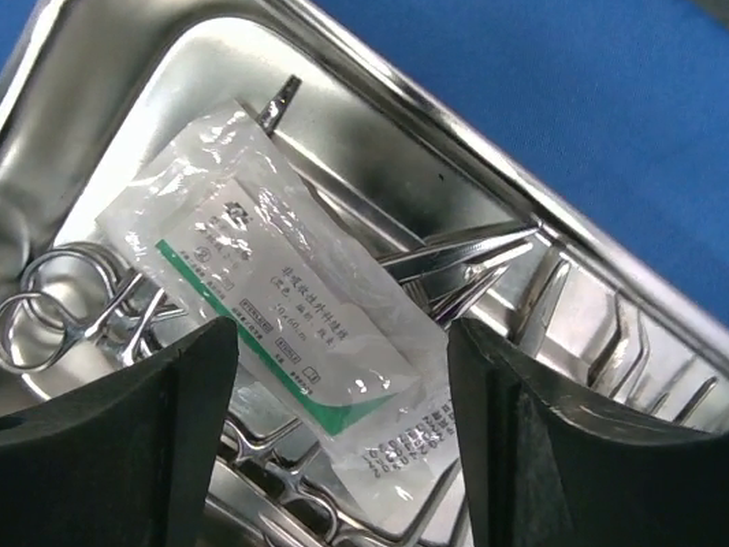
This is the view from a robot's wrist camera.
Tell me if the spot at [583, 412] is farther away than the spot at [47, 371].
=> Nope
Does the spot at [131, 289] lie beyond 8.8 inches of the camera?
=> Nope
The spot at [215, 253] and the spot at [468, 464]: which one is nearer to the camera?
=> The spot at [468, 464]
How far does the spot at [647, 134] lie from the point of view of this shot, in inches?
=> 5.9 inches
